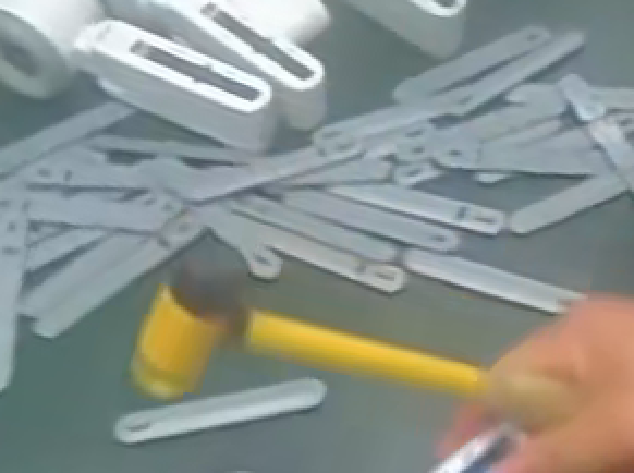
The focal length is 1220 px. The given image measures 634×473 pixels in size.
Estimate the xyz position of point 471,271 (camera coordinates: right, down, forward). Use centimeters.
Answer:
(7.6, 1.7, 59.7)

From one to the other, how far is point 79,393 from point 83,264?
0.214 feet

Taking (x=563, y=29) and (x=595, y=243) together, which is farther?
(x=563, y=29)

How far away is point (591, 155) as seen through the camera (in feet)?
2.07

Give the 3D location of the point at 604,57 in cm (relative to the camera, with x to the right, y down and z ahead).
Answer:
(15.9, -9.9, 66.0)

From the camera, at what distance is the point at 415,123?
0.65 metres

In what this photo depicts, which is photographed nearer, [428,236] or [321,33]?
[428,236]

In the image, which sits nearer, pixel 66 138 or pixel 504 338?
pixel 504 338

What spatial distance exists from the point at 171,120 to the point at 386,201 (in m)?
0.13

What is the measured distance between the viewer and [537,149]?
2.078ft

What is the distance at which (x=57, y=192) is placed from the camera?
0.64 metres

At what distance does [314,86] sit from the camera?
0.63 metres

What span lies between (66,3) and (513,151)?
0.814 ft

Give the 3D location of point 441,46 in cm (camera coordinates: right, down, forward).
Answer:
(6.8, -10.5, 66.9)

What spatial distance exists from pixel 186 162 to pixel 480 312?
175 mm

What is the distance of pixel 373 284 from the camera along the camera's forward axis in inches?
23.71

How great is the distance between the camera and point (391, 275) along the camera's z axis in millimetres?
601

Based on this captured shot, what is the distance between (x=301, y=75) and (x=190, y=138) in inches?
2.78

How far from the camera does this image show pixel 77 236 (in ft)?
2.07

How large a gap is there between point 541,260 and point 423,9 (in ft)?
0.52

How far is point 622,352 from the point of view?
1.560 feet
